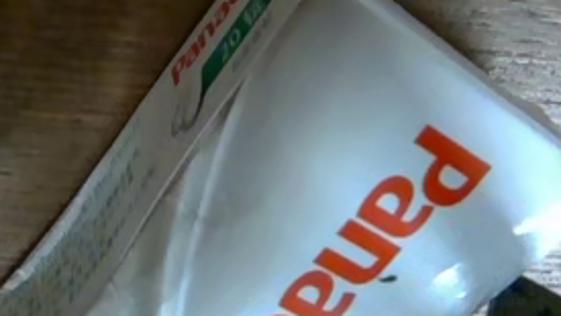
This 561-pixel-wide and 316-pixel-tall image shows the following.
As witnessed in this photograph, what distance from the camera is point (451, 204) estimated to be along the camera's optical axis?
83 mm

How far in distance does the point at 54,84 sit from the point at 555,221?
0.233ft

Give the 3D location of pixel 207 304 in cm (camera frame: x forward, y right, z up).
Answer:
(8.4, -0.9, -1.8)

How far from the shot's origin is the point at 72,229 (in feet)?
0.340

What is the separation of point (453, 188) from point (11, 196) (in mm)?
71

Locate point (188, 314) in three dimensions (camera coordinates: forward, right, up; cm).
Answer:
(8.4, -1.2, -1.9)

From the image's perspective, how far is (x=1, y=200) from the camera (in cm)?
11.0

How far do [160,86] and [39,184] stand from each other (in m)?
0.030

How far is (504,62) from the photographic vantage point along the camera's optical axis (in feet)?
0.365

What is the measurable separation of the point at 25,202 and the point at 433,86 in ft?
0.233

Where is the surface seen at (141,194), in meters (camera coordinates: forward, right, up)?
(0.087, -0.018, -0.005)

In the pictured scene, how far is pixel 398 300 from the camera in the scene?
8.8cm

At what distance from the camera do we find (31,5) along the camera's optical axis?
0.091 metres

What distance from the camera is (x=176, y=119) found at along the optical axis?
8.7 cm

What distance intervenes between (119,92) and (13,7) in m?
0.021

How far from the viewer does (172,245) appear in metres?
0.081

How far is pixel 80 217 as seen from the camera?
0.103m
